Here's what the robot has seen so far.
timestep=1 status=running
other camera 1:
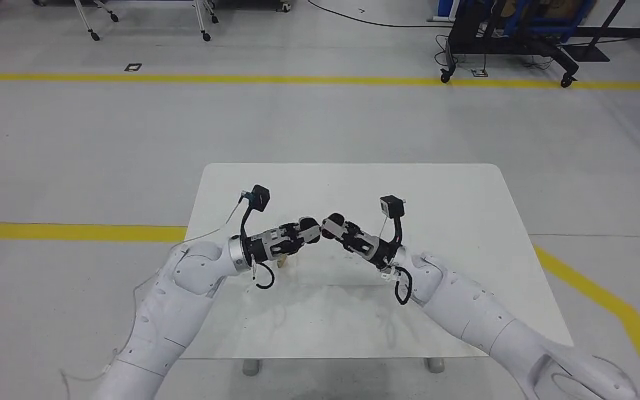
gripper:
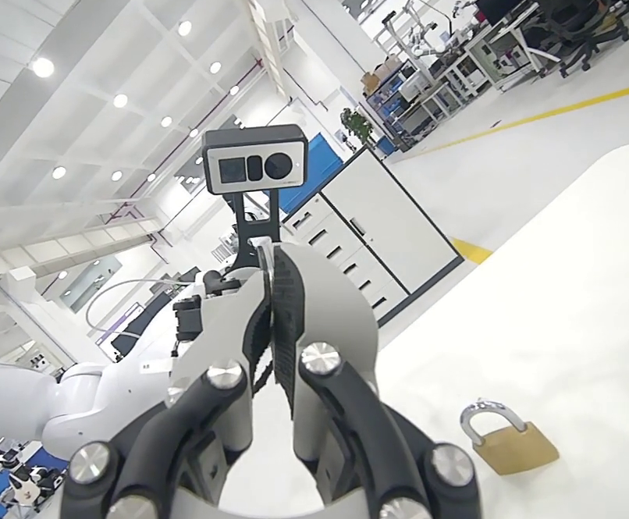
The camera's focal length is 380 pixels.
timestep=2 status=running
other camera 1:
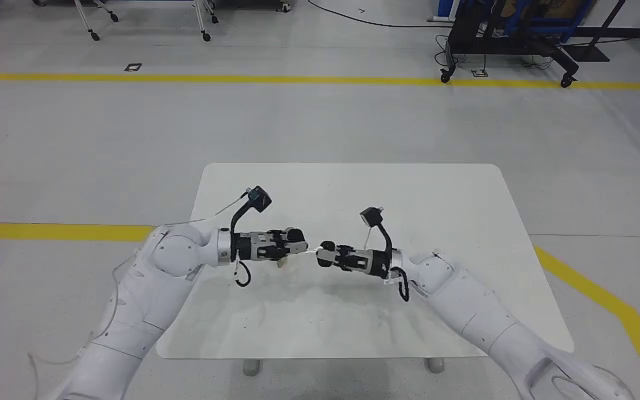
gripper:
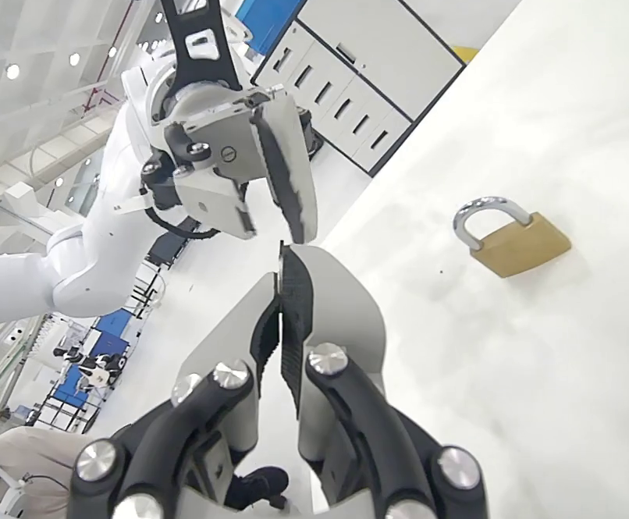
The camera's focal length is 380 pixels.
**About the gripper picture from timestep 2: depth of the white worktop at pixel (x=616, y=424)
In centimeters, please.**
approx. 16 centimeters

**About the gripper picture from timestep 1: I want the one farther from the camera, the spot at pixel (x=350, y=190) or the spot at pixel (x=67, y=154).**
the spot at pixel (x=67, y=154)

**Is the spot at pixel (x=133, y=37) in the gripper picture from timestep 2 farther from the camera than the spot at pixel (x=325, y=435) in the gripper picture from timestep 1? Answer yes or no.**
yes

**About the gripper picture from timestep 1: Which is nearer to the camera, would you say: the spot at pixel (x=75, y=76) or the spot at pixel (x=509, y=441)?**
the spot at pixel (x=509, y=441)

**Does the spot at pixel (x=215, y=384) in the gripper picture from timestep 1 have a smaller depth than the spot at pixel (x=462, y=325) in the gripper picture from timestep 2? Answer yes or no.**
yes

